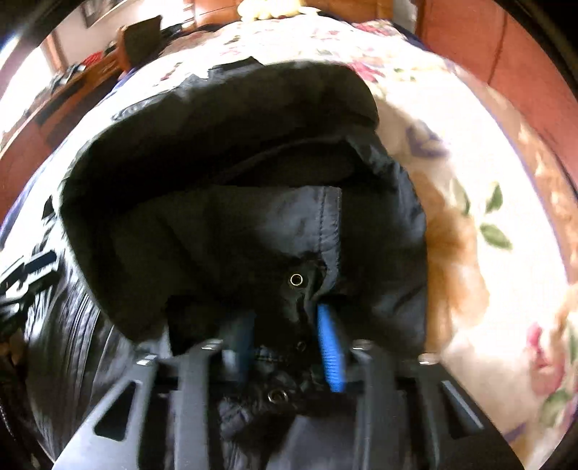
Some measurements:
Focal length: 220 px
Prompt: Does the spot at pixel <454, 266> or the spot at pixel <333, 348> sit farther from the camera? Answer in JSON.
Response: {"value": "spot at pixel <454, 266>"}

Prompt: How far apart are the spot at pixel <393, 368> and the spot at pixel <378, 86> in real space, point to point, in centimetres? Answer in JSON.
Response: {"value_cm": 44.2}

Prompt: What's the depth of the spot at pixel <385, 106> in this frame, in centimetres? Answer in JSON.
Response: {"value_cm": 27.6}

Prompt: What's the length of the vector from the spot at pixel <454, 266> to the spot at pixel <333, 348>, in centimetres? Answer in JSON.
Response: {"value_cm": 14.7}

Prompt: How far is the spot at pixel <289, 292> from where the picture was taken, in centimetres? Answer in JSON.
Response: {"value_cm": 10.8}

